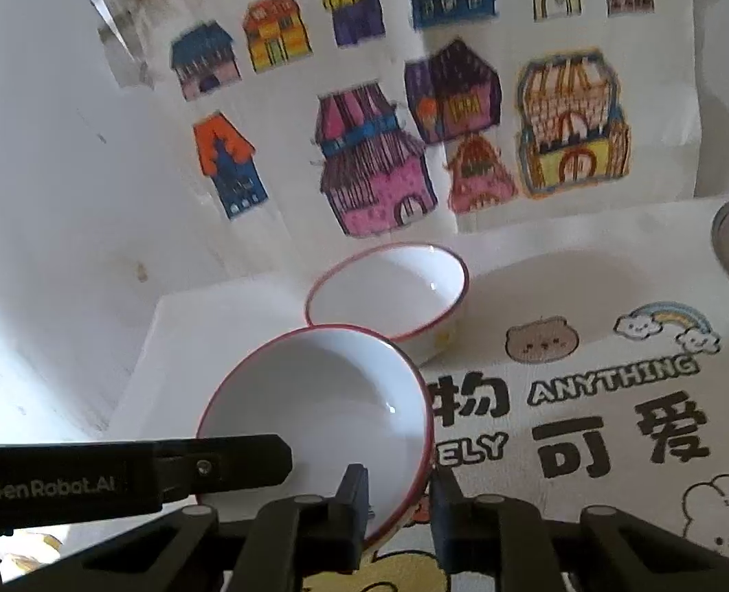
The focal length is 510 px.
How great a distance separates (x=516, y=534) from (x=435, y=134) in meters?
0.297

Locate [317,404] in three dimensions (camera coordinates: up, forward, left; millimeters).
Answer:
(-36, 167, 16)

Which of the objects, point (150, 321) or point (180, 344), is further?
point (150, 321)

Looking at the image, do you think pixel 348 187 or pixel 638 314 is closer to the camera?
pixel 638 314

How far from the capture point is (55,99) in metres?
0.329

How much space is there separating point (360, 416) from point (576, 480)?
3.85 inches

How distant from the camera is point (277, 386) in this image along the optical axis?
0.557 feet

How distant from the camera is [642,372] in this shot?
218mm

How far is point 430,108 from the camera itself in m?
0.324

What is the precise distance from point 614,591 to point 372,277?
25.5 cm

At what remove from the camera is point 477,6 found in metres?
0.283

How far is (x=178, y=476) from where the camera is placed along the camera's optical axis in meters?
0.124

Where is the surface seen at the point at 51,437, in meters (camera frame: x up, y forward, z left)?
(-0.179, 0.581, 0.431)

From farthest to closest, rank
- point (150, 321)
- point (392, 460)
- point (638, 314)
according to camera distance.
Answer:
1. point (150, 321)
2. point (638, 314)
3. point (392, 460)

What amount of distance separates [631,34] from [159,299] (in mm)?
431

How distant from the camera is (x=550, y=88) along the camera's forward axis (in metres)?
0.309

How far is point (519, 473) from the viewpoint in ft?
0.647

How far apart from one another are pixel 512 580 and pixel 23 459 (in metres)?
0.102

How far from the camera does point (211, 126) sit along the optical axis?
1.125 feet

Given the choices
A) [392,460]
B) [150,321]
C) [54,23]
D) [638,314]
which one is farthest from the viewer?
[150,321]

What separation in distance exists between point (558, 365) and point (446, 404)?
6.0 centimetres

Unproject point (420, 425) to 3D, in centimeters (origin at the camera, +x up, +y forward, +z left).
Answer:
(-3.7, 14.1, -1.6)

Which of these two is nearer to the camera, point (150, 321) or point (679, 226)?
point (679, 226)
